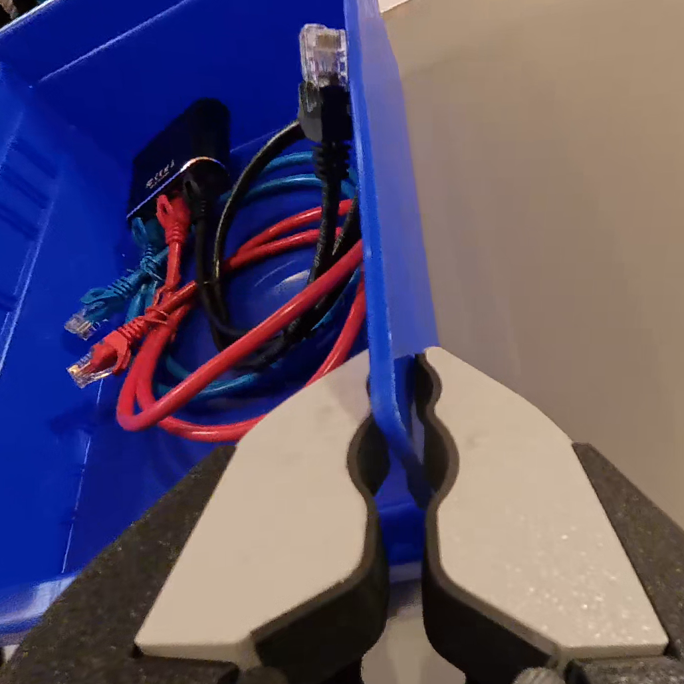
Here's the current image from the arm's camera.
The Euclidean distance from the small black switch near x=179, y=161 to point x=264, y=21 measures 85 millimeters.
The distance from the camera to the small black switch near x=179, y=161 is 318 millimeters.
The scene depth at point x=610, y=12 is 274 millimeters.
From where the picture was taken, point x=264, y=21 is about 310 millimeters away.
The depth of point x=484, y=141 is 268 millimeters.
Point x=181, y=291 sits 276 millimeters from the camera.
